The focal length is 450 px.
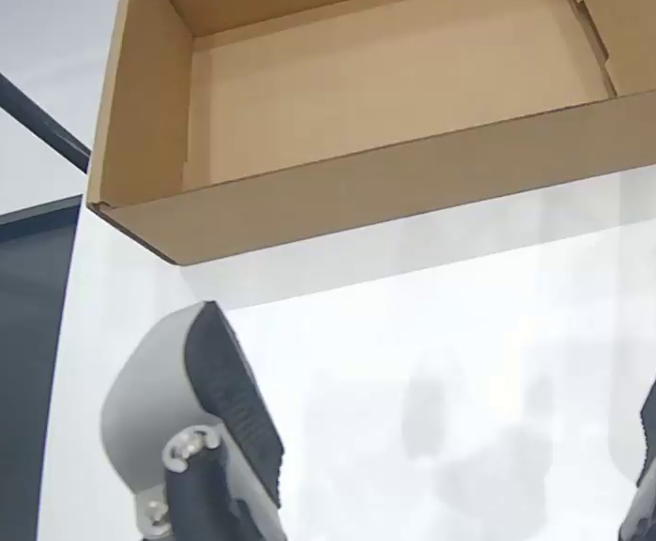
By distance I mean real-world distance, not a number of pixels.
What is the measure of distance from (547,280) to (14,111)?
54.6cm

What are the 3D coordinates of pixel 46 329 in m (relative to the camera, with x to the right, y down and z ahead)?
(-0.284, 0.061, 0.504)

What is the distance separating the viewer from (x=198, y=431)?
0.293ft

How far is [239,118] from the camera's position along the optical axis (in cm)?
36.5

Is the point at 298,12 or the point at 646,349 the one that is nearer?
the point at 646,349

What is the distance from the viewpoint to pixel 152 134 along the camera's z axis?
0.32 m

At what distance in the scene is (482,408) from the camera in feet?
0.72

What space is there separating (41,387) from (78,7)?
1456mm

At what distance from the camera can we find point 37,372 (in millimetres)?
495

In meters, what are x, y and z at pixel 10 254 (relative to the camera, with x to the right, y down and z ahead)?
(-0.351, -0.016, 0.566)

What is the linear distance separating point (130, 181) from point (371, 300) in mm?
154

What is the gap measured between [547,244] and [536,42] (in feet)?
0.54

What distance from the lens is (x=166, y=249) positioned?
29.8 centimetres

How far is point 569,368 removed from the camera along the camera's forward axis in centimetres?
21.4

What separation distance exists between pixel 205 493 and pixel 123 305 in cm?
26.6

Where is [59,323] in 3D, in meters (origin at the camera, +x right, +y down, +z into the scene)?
(-0.269, 0.054, 0.501)

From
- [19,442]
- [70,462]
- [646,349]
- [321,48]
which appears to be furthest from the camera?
[19,442]

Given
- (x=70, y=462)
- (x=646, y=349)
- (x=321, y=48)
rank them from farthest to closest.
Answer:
(x=321, y=48), (x=70, y=462), (x=646, y=349)

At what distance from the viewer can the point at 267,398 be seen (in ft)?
0.86

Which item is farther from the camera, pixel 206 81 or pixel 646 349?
pixel 206 81

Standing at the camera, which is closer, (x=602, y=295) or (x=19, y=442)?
(x=602, y=295)

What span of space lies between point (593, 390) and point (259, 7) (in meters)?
0.38

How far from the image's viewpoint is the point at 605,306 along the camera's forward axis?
0.22 m
